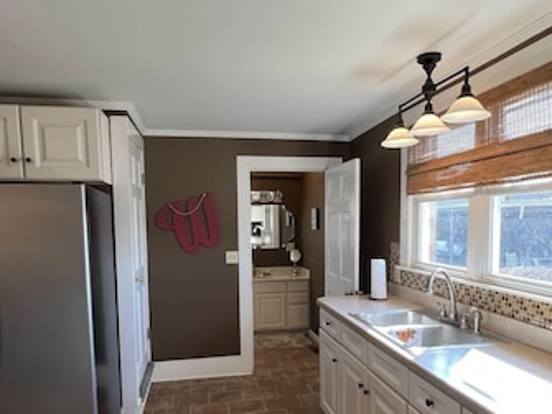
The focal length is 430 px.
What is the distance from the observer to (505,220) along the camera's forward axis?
224 cm

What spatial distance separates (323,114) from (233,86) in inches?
38.9

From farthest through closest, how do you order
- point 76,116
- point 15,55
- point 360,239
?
point 360,239
point 76,116
point 15,55

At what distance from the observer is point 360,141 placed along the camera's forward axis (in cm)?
413

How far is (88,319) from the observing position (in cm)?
232

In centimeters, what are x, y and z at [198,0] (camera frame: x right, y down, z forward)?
(-29, -76, 177)

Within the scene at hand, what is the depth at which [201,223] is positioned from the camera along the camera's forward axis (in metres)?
4.08

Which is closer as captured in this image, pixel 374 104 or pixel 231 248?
pixel 374 104

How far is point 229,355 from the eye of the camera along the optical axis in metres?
4.07

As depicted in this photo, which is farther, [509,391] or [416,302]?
[416,302]

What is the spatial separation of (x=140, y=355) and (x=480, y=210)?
2.68 m

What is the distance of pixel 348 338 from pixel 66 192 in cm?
175

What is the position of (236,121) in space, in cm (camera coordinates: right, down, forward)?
(-32, -69, 378)

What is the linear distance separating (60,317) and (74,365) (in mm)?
274

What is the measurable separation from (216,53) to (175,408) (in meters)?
2.66

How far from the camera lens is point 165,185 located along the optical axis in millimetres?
4053

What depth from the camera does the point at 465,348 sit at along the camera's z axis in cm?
184

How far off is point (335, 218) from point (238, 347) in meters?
1.55

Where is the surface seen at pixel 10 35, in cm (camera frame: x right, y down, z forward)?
(-118, -74, 208)

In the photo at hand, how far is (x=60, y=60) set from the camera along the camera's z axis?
2.38 meters

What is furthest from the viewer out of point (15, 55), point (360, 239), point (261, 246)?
point (261, 246)

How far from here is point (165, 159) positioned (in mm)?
4069
